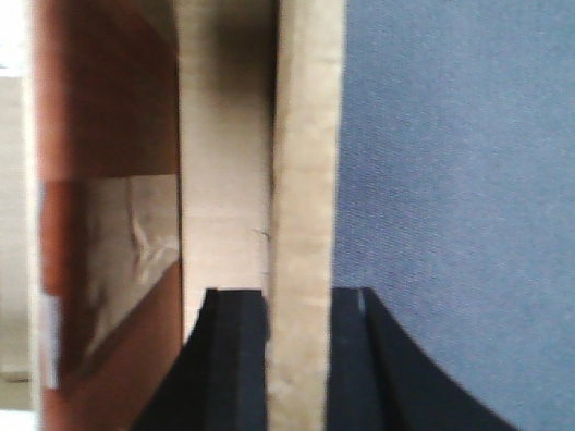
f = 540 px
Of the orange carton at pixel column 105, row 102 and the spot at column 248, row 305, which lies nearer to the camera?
the spot at column 248, row 305
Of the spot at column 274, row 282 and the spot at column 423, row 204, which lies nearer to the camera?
the spot at column 274, row 282
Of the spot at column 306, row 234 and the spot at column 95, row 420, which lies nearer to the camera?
the spot at column 306, row 234
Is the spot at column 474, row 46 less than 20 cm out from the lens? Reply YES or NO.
NO
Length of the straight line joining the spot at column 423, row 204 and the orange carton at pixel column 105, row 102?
about 20.9 cm
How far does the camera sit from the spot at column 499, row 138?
about 28.9 cm
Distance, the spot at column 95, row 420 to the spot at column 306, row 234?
about 7.9 cm
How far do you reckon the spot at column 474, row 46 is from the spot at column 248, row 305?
about 24.0 cm
